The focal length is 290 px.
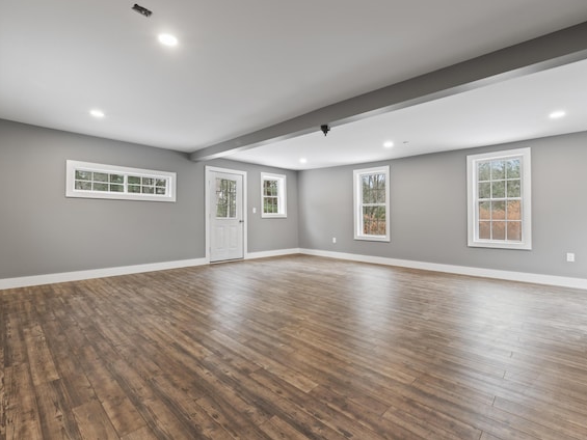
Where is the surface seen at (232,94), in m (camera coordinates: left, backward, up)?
(0.72, -3.38, 1.46)

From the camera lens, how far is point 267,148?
5842 millimetres

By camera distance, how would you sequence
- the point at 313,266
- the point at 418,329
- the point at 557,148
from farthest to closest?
the point at 313,266
the point at 557,148
the point at 418,329

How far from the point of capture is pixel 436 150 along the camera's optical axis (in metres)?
5.94

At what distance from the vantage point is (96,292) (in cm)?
408

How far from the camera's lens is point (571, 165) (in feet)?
15.4

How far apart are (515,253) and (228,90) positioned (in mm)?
5418

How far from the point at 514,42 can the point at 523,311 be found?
280 cm

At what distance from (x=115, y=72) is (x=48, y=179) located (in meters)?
2.90

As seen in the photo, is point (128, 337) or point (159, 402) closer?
point (159, 402)

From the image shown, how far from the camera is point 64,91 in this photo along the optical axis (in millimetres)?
3248

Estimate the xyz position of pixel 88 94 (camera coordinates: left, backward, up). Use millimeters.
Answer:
(2388, -3333, 1459)

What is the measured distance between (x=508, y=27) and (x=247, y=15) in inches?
76.4

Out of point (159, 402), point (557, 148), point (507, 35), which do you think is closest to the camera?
point (159, 402)

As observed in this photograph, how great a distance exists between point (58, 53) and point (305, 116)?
2670 mm

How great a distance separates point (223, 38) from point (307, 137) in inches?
111

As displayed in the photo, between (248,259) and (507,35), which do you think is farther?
(248,259)

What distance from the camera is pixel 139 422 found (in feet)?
4.84

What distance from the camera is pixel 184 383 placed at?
1849 millimetres

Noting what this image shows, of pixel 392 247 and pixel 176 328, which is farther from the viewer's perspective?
pixel 392 247

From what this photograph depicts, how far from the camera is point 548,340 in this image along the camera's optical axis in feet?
8.51

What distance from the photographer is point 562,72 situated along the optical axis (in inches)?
109

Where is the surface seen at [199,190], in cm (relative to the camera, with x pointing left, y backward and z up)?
(210, -648, 67)
